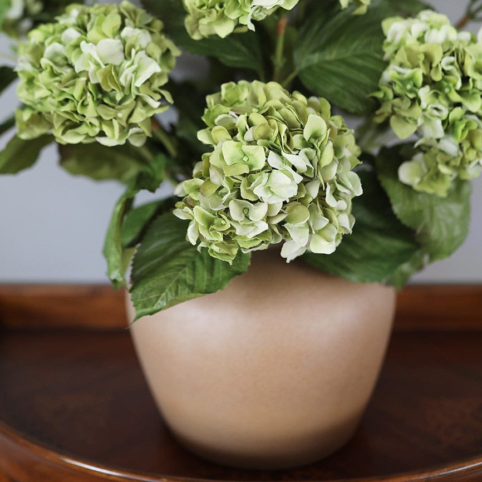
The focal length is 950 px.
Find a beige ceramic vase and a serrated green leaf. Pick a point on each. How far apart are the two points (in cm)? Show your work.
Beige ceramic vase: pixel (268, 364), depth ≈ 73.1 cm
Serrated green leaf: pixel (207, 47), depth ≈ 75.9 cm
Gap across the image ≈ 25.3 cm
Depth gap = 75.9 - 73.1 = 2.8 cm
Straight-line distance = sqrt(gap across the image^2 + depth gap^2) = sqrt(25.3^2 + 2.8^2) = 25.5 cm
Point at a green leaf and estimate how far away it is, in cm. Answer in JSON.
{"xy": [347, 50], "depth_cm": 75.9}
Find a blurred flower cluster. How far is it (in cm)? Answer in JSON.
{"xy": [94, 75], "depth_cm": 68.2}
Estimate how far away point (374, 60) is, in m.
0.745
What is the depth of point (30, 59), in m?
0.709
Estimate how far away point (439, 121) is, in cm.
68.5
